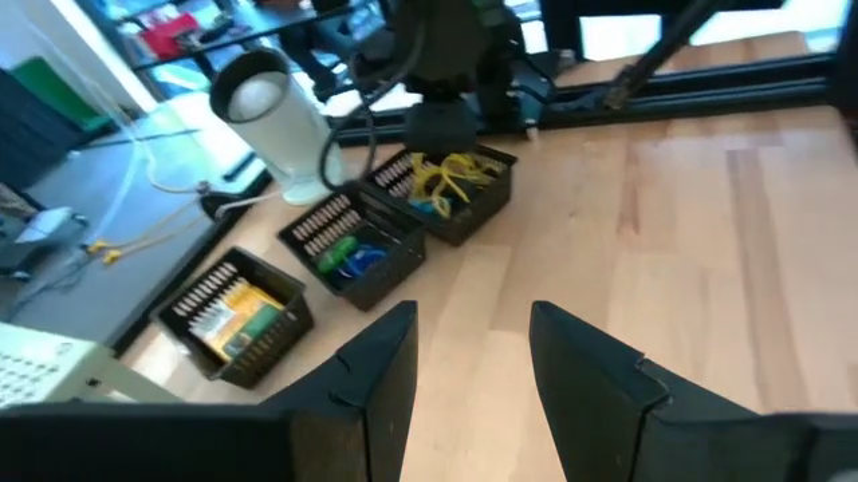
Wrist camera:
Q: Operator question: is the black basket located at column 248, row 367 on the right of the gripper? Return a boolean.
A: False
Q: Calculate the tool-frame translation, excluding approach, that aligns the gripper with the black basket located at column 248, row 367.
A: Shift 18.0 cm to the left and 18.5 cm down.
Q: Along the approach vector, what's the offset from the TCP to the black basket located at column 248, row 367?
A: Looks like 23.7 cm.
